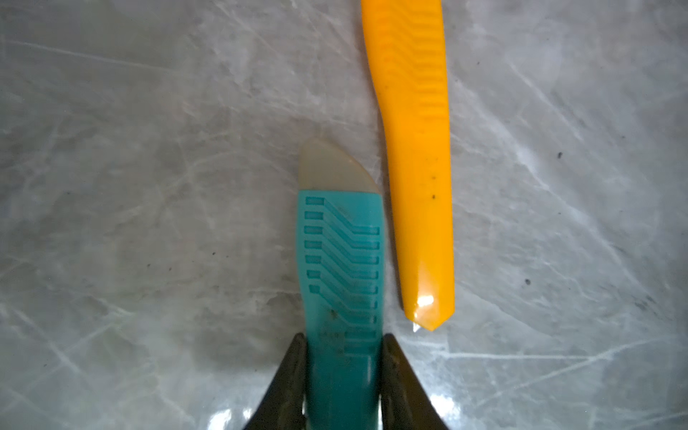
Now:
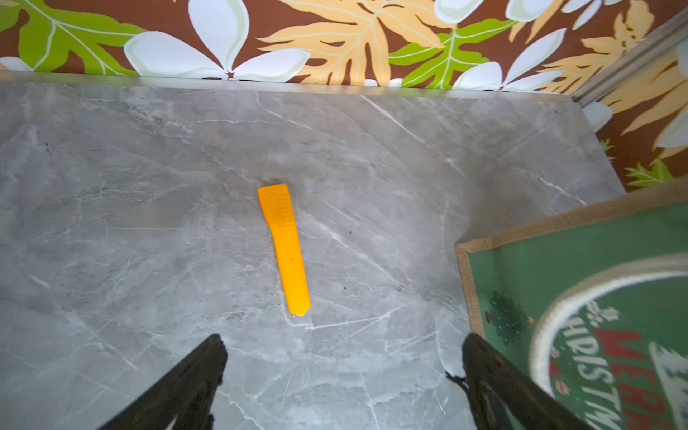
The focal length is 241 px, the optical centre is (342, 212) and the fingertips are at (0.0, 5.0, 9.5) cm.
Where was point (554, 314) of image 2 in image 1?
out of view
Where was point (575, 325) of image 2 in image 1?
out of view
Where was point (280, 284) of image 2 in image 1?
[388, 248]
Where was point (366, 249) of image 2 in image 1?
[587, 203]
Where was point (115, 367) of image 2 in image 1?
[34, 360]
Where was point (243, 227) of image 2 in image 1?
[316, 95]
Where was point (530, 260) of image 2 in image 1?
out of view
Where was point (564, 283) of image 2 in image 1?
out of view
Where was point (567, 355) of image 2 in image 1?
out of view
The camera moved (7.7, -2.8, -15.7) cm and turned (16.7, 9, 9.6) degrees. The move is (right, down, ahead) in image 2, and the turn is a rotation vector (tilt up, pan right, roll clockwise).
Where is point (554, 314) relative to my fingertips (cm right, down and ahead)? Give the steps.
Same point in image 1: out of view, so can't triangulate
Depth: about 17.9 cm
Right of the camera: about 15.8 cm
Down from the camera: about 7.1 cm
Offset = (right, down, depth) - fingertips = (15.8, 7.1, 17.9) - (0.0, 5.0, 9.5) = (15.8, 2.1, 8.4) cm
If I closed now, would that point be between the fingertips? no
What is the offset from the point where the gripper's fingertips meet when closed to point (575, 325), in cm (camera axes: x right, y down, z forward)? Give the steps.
Same point in image 1: out of view, so can't triangulate
Depth: about 20.5 cm
Right of the camera: about 19.9 cm
Down from the camera: about 9.0 cm
Offset = (right, down, depth) - fingertips = (19.9, 9.0, 20.5) - (0.0, 5.0, 9.5) = (19.9, 4.0, 11.0) cm
If I closed now, would that point be between the fingertips? no
